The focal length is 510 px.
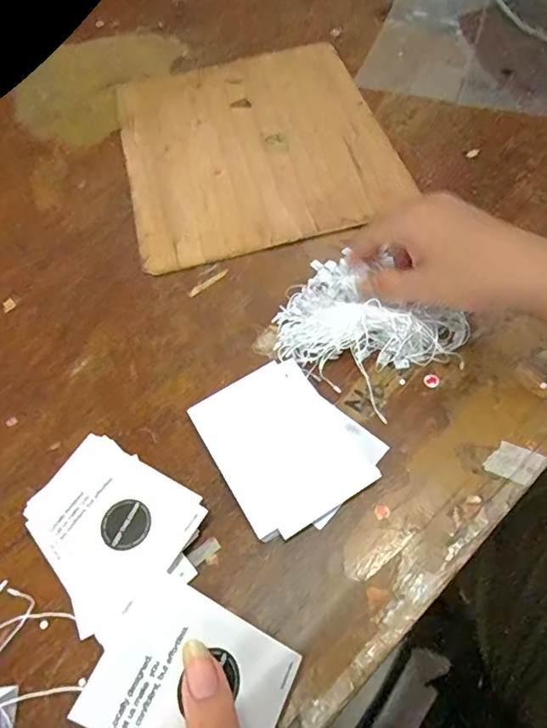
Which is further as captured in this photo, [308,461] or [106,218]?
[106,218]

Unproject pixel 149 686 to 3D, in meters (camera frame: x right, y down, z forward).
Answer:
(-0.051, 0.133, 0.210)

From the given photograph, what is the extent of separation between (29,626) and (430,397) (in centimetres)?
28.4

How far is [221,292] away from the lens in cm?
41.0

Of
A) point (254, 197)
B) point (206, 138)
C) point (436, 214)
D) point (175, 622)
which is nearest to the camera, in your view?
point (175, 622)

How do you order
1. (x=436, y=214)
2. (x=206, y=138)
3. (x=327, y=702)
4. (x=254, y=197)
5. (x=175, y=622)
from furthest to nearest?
(x=206, y=138)
(x=254, y=197)
(x=436, y=214)
(x=327, y=702)
(x=175, y=622)

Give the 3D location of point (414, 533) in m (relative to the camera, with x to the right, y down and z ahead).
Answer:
(0.084, 0.100, 0.303)

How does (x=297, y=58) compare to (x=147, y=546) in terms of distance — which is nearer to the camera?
(x=147, y=546)

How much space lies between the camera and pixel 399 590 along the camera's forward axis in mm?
287

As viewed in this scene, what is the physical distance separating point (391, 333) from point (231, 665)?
219 millimetres

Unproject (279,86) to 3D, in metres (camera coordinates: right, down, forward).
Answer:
(0.007, -0.296, 0.543)

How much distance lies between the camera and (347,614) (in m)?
0.285

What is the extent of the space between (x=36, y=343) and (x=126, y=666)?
0.267m

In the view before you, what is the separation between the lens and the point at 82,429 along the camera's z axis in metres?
0.357

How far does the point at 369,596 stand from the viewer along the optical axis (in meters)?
0.288

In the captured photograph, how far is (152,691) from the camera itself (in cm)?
21.0

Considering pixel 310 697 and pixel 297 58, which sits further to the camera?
pixel 297 58

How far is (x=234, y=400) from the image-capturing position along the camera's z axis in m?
0.350

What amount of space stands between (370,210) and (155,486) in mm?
291

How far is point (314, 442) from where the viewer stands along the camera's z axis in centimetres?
33.2

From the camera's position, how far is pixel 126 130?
1.709 feet

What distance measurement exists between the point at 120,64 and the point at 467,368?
21.30 inches

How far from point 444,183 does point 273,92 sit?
211 mm
